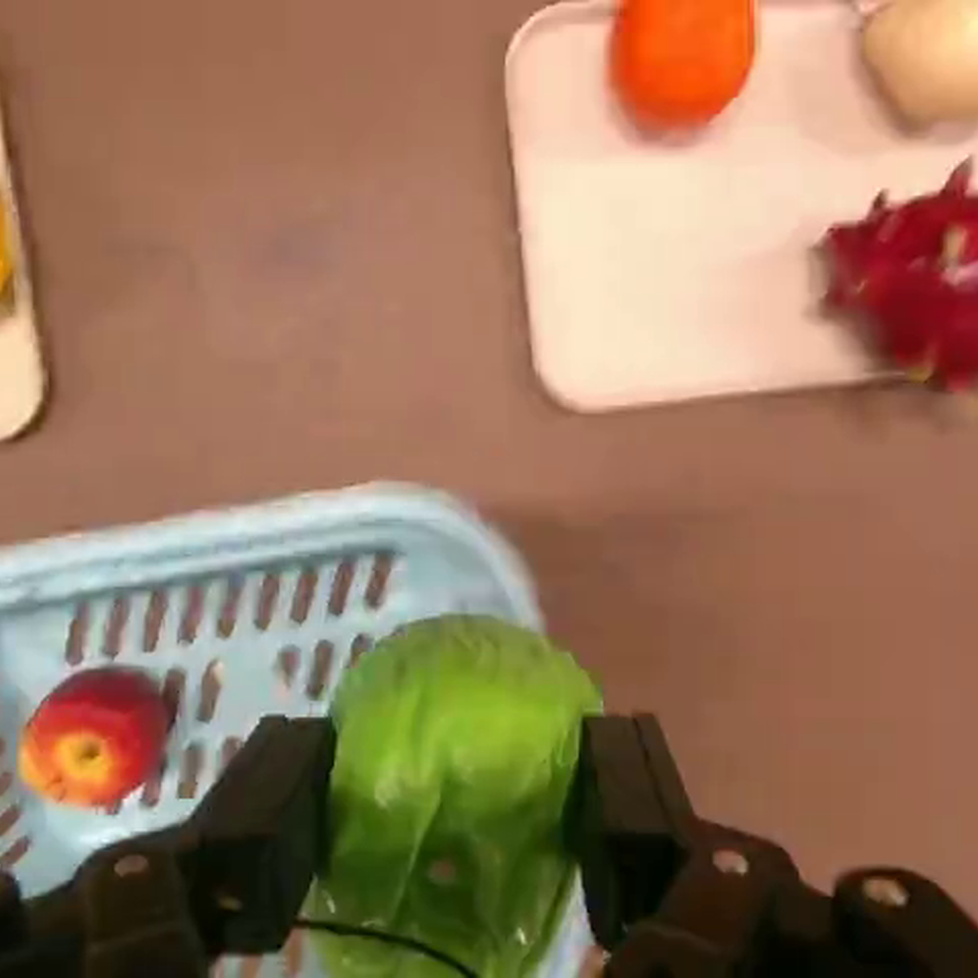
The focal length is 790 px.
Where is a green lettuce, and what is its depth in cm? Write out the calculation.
Position in the image: (457, 767)
Endpoints: (329, 792), (567, 806)
Span in pixels = sqrt((567 - 329)**2 + (806 - 792)**2) = 238 px
Real span ~ 3.8 cm
Depth = focal length * real span / span in pixels = 790 * 3.8 / 238 = 12.6 cm
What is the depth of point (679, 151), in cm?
44.7
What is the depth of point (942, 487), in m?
0.489
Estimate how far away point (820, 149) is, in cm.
45.5
